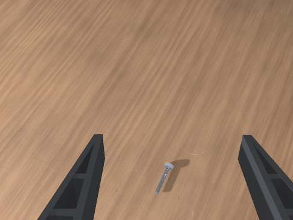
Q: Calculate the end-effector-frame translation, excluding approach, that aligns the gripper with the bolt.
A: The lateral and vertical move bringing the gripper in line with the bolt is 0.0 inches to the left and 2.7 inches down.
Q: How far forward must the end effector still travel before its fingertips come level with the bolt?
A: In the pointing direction, the distance still to close between the jaws and the bolt is 2.0 inches.
